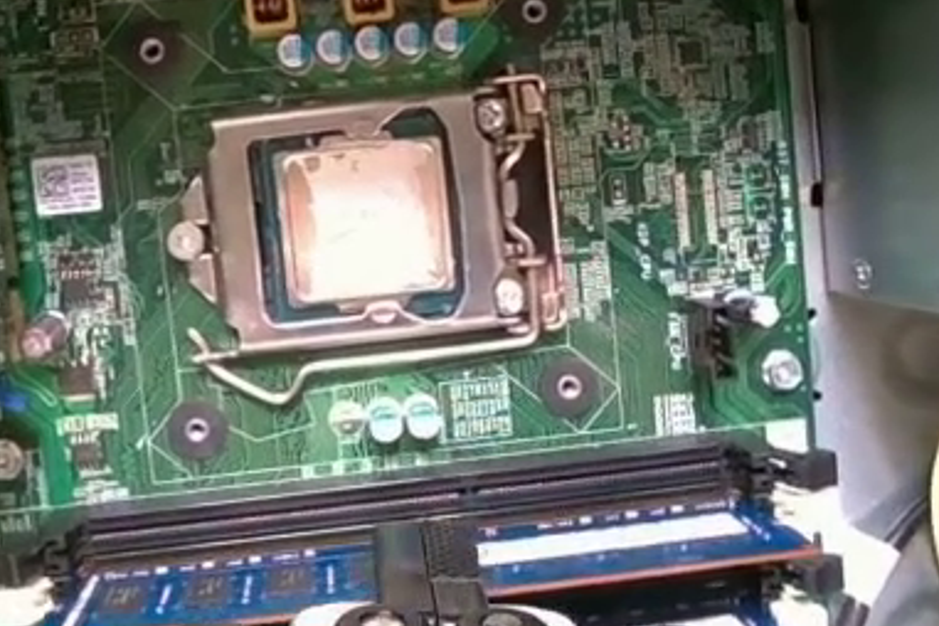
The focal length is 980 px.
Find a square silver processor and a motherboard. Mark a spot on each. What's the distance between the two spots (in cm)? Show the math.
Square silver processor: at (365, 205), depth ≈ 18.8 cm
Motherboard: at (277, 82), depth ≈ 19.0 cm
Gap in the image plane ≈ 3.0 cm
Depth gap = 19.0 - 18.8 = 0.2 cm
Distance = sqrt(gap in the image plane^2 + depth gap^2) = sqrt(3.0^2 + 0.2^2) = 3.0 cm
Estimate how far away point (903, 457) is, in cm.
20.8
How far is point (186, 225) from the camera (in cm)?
18.9
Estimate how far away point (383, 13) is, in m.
0.18
